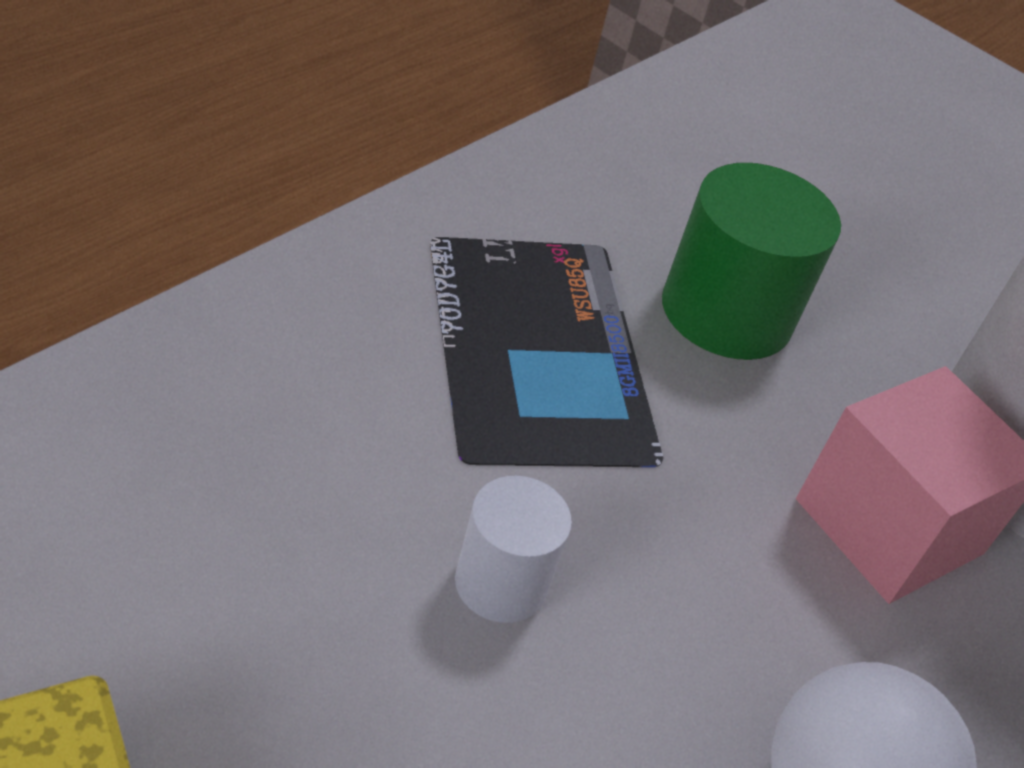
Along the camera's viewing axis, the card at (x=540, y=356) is 13.6 in out.
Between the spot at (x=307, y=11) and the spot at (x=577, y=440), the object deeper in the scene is the spot at (x=307, y=11).
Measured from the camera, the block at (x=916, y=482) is 11.5 in away.
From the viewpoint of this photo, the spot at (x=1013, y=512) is 12.3 in away.
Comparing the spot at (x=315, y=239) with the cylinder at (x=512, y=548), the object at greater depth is the spot at (x=315, y=239).
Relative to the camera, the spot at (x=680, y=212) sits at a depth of 15.9 in.
